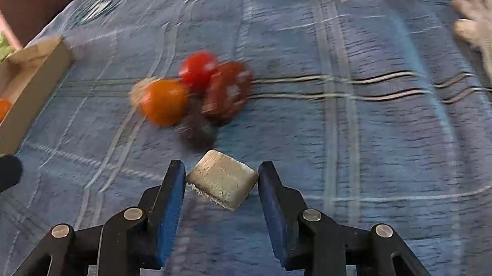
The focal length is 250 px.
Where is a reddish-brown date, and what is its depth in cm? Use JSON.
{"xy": [228, 89], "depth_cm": 16.0}
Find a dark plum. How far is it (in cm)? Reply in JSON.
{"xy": [198, 130], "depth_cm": 15.1}
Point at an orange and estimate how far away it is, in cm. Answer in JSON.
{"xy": [165, 101], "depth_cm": 16.2}
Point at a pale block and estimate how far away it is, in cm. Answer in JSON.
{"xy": [222, 185], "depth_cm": 10.9}
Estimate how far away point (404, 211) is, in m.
0.096
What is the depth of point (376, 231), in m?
0.061
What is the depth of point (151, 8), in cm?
32.7
